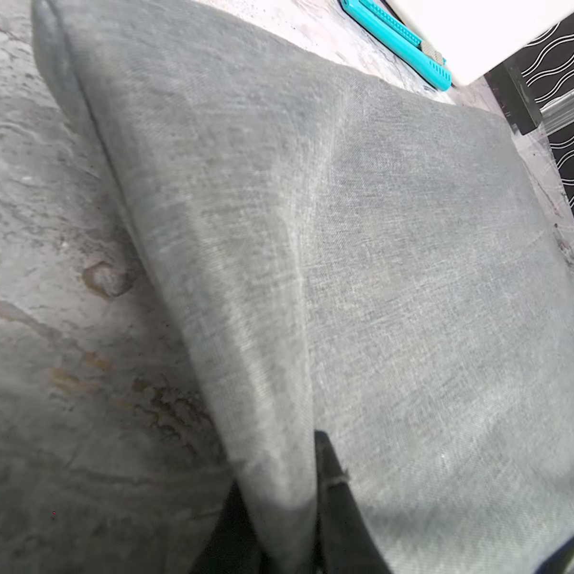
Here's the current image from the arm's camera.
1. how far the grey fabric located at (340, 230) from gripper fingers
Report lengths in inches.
The gap is 2.8 inches.
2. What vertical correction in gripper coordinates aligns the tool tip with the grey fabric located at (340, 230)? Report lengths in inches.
Shift 2.0 inches up.
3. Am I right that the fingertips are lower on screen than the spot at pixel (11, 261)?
Yes.
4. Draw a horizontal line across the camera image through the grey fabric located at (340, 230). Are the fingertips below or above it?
In the camera image, the fingertips are below the grey fabric located at (340, 230).
